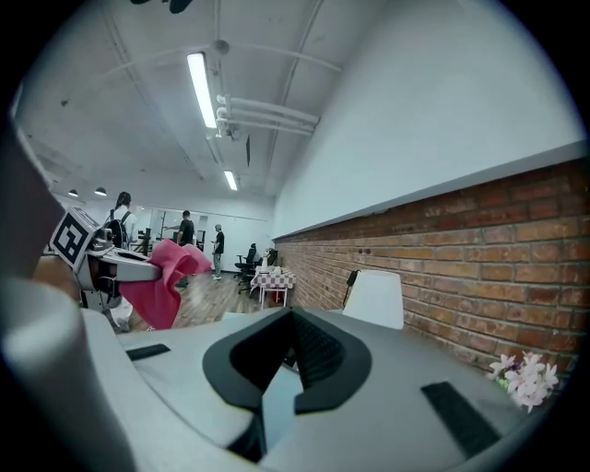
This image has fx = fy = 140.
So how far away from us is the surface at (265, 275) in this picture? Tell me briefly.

The surface at (265, 275) has a depth from the camera of 1.88 meters.

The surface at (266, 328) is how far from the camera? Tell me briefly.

In this image, the depth of the surface at (266, 328) is roughly 0.08 meters.

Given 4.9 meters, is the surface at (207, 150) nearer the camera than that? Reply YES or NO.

YES

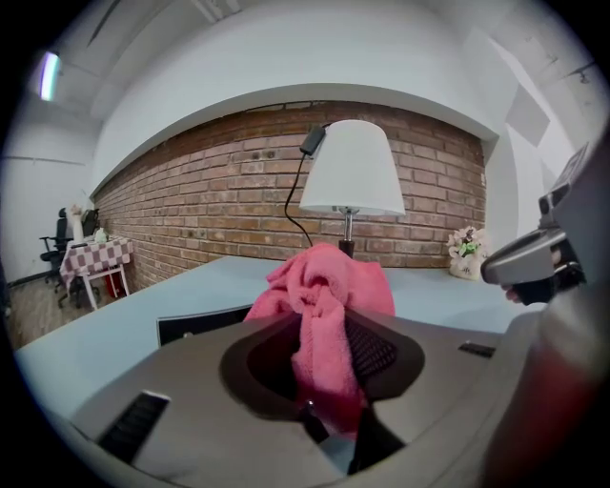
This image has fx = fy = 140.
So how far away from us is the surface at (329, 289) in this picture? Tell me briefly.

The surface at (329, 289) has a depth from the camera of 0.10 meters.

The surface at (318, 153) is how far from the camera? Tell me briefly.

In this image, the depth of the surface at (318, 153) is roughly 0.24 meters.

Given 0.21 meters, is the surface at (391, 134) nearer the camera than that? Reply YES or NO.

NO

